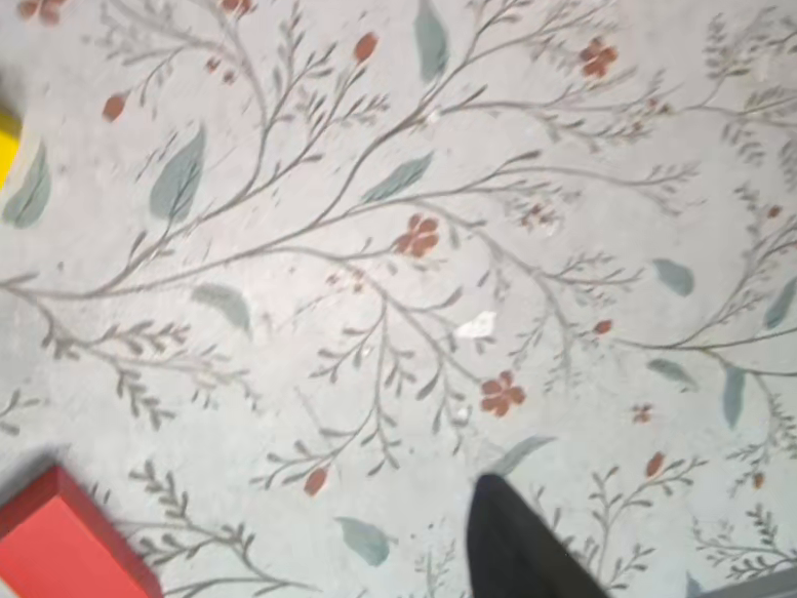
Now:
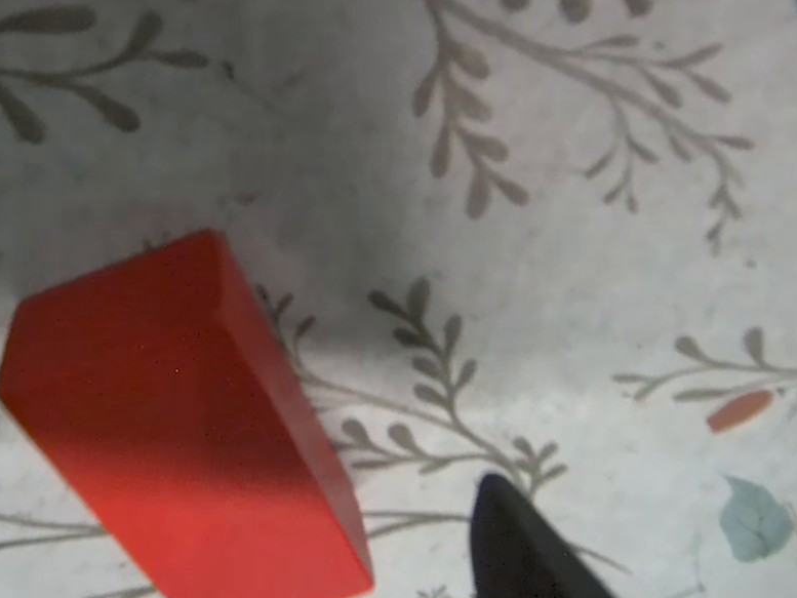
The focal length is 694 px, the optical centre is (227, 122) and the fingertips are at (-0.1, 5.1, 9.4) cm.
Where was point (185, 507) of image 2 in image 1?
[67, 593]
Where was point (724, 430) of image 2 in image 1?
[315, 493]
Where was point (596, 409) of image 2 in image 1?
[251, 499]
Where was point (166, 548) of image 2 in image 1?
out of view
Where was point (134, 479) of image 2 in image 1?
[46, 587]
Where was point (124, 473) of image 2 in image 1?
[38, 582]
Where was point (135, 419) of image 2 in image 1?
[37, 552]
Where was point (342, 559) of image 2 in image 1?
out of view
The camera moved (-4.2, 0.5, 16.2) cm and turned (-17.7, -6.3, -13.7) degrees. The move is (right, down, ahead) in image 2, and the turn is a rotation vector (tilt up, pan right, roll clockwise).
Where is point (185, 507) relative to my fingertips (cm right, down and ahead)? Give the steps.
Match in image 1: (67, 593)
Lens distortion: small, but non-square pixels can throw off triangulation
Estimated depth ≈ 9.2 cm
Right of the camera ≈ -0.6 cm
Down from the camera ≈ 4.8 cm
Offset = (right, down, depth) − fingertips = (-0.6, 4.8, 9.2) − (-0.1, 5.1, 9.4) = (-0.5, -0.3, -0.2) cm
Is that point where the fingertips would close? yes
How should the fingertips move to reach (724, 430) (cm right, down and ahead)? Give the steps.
Match in image 1: (315, 493)
Lens distortion: small
With the camera's turn undone = (315, 493) rotated by (17.7, 6.3, 13.7) degrees = (321, 272)
Disparity in x = 321 − 724 = -403 px
Pixels from centre = 321 − 227 = 94 px
Depth = (focal length × move right − pixels from centre × move ahead) ÷ disparity = (694 × (-4.2) − 94 × 16.2) ÷ (-403) = (-2914.8 − 1522.8) ÷ (-403) = -4437.6 ÷ (-403) = 11.0 cm
Right of the camera ≈ 7.9 cm
Down from the camera ≈ 4.6 cm
Offset = (right, down, depth) − fingertips = (7.9, 4.6, 11.0) − (-0.1, 5.1, 9.4) = (8.0, -0.5, 1.6) cm
Is that point where the fingertips would close? no
